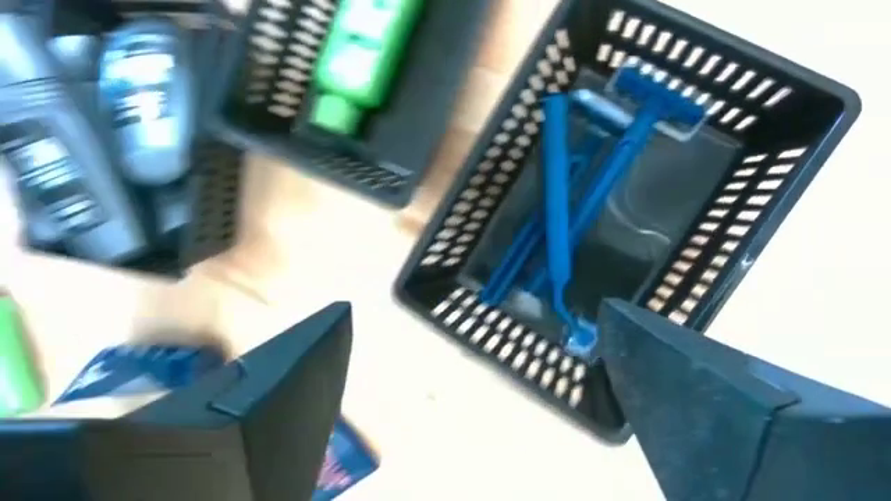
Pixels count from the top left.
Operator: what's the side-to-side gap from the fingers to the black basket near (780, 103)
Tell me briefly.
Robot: Estimate: 4.7 in to the right.
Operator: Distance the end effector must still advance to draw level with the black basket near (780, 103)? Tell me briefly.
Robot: Around 3.5 in forward.
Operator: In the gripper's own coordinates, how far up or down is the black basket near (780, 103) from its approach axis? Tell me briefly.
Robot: 1.9 in up in the wrist view.
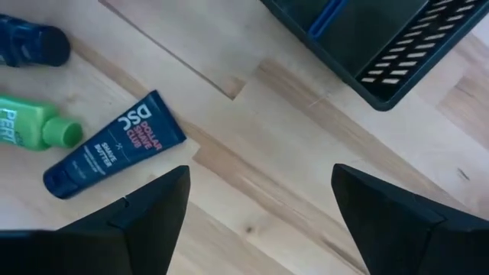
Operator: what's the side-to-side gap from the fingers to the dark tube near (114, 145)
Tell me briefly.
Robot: Estimate: 4.2 in to the left.
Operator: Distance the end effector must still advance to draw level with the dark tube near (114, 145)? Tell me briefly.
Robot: Around 3.1 in forward.
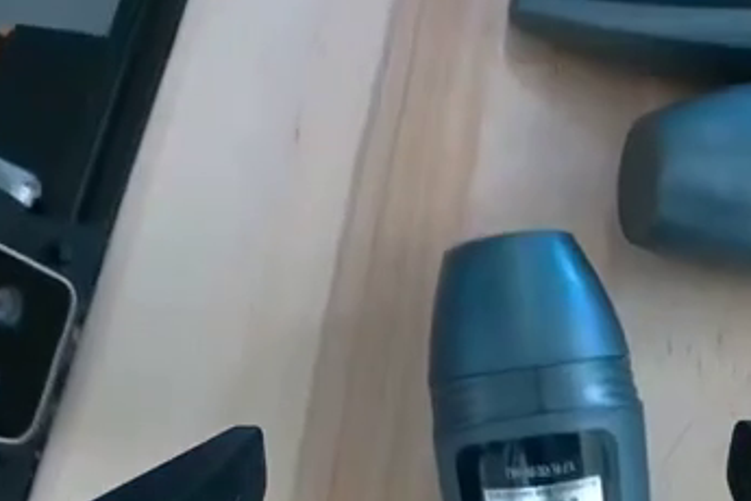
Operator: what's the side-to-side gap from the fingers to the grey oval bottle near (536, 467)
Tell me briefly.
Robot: Estimate: 0.3 in to the right.
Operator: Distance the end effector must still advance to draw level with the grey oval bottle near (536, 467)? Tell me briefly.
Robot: Around 1.1 in forward.
